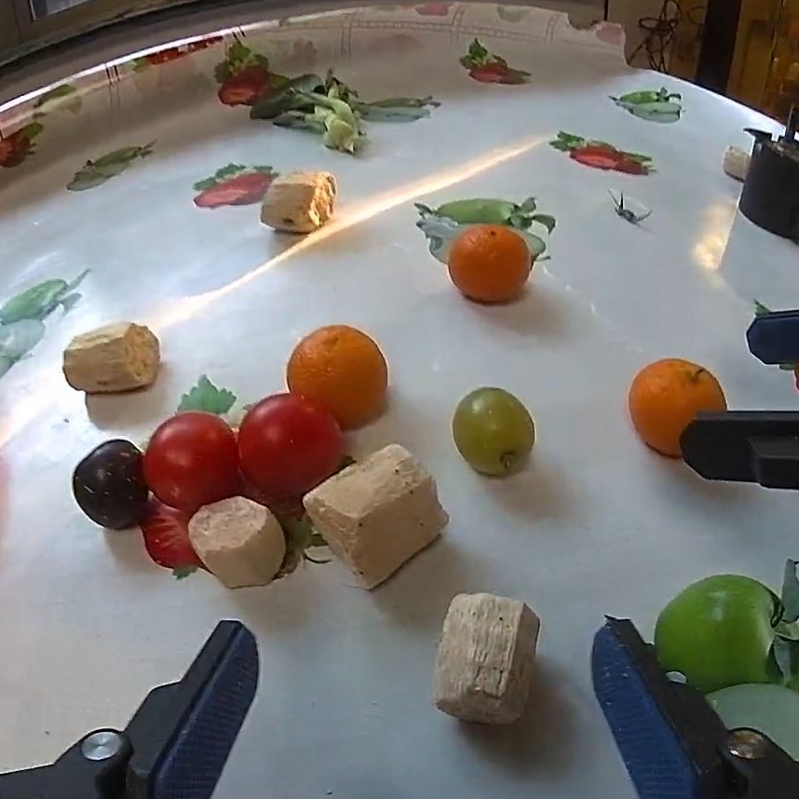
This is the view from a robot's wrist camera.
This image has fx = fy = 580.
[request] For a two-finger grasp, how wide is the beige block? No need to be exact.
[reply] 23 mm.
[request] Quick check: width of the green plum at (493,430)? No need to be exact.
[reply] 26 mm.
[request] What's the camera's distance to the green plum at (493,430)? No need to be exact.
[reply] 174 mm.
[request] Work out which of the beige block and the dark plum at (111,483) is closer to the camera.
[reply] The beige block.
